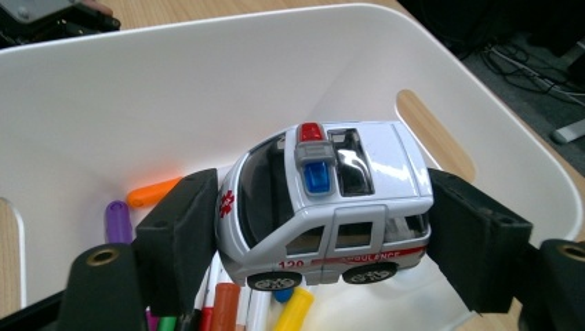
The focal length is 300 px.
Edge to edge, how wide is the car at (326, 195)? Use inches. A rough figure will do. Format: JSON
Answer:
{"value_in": 2}
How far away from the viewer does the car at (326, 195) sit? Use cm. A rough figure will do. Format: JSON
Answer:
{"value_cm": 8}
